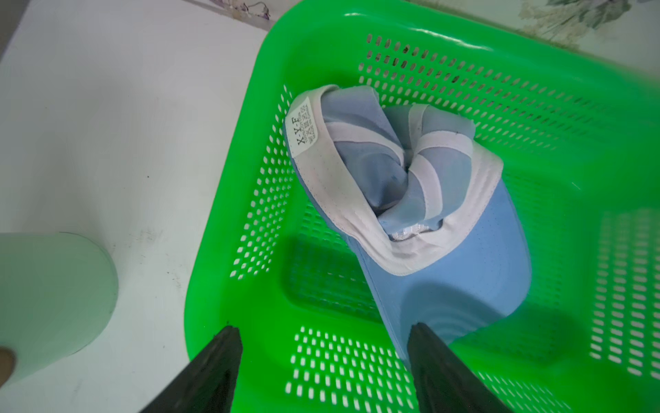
Input: gripper to the green basket at column 562, row 112 move?? left right up down fwd back
(Unit: mm)
Output: Right by 196 millimetres; up by 65 millimetres; forward by 140 millimetres
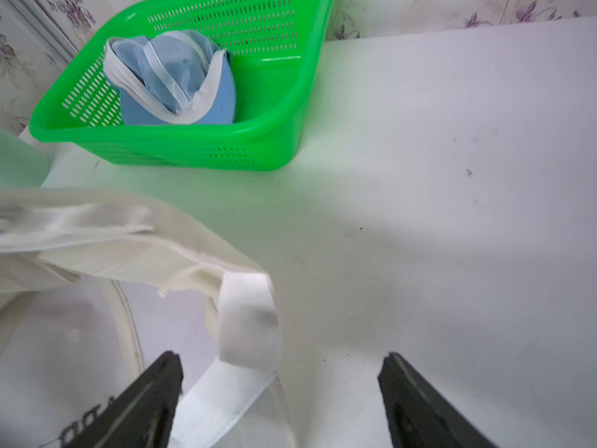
Input: gripper to the green basket at column 271, row 33 move?? left right up down fwd back
(Unit: mm)
Output: Left by 9 millimetres; up by 154 millimetres; forward by 377 millimetres
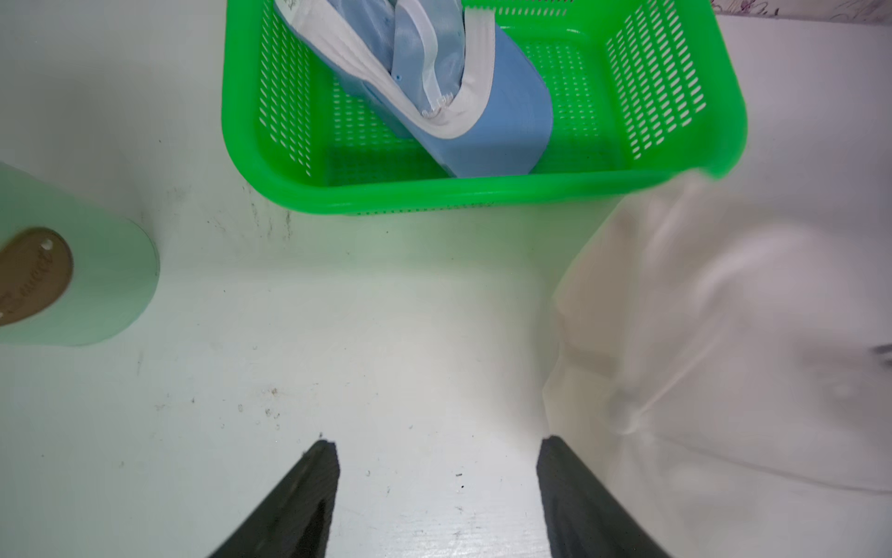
Input: gripper to the green basket at column 633, row 64 move?? left right up down fwd back
(Unit: mm)
Output: Right by 192 millimetres; up by 122 millimetres; forward by 302 millimetres
